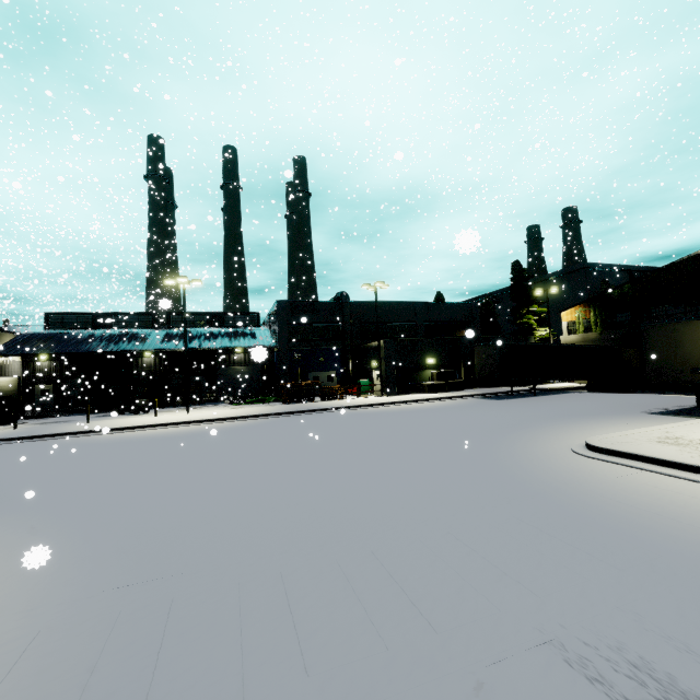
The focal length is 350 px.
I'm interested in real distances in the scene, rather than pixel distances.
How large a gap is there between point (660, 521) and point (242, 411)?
22883mm

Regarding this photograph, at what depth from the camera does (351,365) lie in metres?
36.9

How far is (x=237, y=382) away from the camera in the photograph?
1631 inches

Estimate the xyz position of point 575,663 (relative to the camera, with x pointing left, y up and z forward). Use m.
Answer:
(-2.11, -2.93, 3.27)

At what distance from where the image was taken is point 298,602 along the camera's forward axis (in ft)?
14.4

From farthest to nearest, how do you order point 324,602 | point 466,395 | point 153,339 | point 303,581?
point 153,339, point 466,395, point 303,581, point 324,602

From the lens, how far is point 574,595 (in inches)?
165

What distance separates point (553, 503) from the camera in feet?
22.6

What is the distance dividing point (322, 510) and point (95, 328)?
43252 millimetres

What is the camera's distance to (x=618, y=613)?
3.88 m

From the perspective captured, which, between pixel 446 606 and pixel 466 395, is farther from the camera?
pixel 466 395

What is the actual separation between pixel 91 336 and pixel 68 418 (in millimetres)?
10181

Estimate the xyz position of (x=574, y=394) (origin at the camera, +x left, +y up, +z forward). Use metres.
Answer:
(-16.82, -3.31, 26.19)

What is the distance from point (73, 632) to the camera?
405cm

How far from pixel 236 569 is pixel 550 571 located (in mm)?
4398

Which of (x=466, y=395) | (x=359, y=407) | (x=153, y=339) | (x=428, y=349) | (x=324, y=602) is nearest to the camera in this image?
(x=324, y=602)

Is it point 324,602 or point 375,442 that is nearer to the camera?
point 324,602

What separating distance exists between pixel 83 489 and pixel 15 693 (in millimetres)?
7544

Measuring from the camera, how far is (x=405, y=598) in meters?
4.32

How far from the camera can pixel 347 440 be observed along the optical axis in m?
14.1

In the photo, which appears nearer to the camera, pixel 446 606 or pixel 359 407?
pixel 446 606

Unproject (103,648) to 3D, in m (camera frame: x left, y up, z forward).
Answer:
(2.67, -3.23, 3.79)

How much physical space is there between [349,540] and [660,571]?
4.28 m
